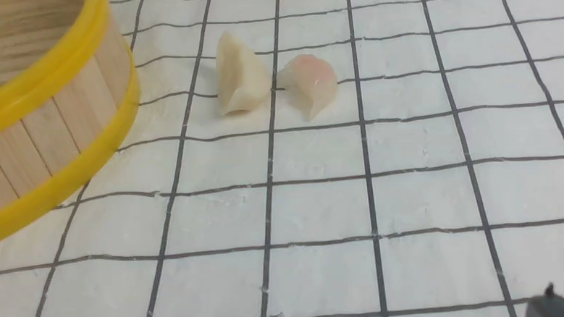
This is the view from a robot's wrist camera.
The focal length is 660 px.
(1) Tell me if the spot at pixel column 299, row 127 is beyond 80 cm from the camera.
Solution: no
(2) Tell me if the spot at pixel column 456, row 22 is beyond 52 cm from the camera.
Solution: no
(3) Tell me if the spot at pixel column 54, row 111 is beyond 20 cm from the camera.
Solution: yes
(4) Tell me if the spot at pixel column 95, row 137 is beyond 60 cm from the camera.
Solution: no
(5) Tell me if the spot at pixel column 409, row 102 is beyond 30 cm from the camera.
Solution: yes
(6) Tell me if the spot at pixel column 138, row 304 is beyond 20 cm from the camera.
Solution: yes
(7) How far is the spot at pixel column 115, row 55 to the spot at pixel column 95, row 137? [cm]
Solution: about 4.9 cm
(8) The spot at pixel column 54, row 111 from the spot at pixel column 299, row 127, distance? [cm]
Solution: about 12.3 cm
